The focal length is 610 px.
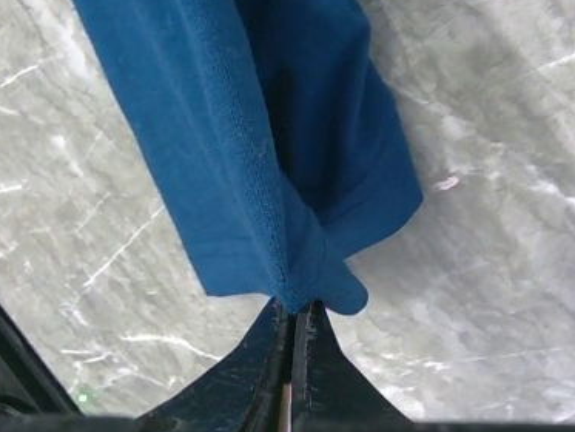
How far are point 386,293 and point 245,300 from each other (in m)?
0.069

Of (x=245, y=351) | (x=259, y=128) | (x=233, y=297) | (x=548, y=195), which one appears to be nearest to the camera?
(x=245, y=351)

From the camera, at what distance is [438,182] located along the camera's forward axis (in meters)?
0.207

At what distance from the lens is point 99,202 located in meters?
0.294

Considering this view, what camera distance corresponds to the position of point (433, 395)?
24.2 cm

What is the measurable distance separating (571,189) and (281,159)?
94 mm

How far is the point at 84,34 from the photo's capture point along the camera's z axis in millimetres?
260

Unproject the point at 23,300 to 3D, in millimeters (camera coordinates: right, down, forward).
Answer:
(-153, 49, 357)

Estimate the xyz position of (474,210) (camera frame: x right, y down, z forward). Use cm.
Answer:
(6.4, -0.2, 20.5)

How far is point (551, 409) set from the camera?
0.716 feet

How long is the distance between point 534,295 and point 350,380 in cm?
13.6

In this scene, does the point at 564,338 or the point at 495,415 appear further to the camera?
the point at 495,415

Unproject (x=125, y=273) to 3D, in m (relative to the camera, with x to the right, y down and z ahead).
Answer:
(-0.080, 0.029, 0.305)

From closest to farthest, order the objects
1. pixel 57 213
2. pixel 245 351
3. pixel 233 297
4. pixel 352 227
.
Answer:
pixel 245 351
pixel 352 227
pixel 233 297
pixel 57 213

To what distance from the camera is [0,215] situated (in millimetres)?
336

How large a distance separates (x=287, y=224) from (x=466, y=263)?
0.098 metres

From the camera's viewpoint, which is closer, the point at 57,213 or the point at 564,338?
the point at 564,338

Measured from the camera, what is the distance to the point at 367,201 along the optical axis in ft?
0.685

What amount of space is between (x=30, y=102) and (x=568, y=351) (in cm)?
25.6

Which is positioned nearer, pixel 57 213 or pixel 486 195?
pixel 486 195

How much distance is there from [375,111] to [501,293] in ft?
0.258

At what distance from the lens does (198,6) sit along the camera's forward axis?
0.147 metres

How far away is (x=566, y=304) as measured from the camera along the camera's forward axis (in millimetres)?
201
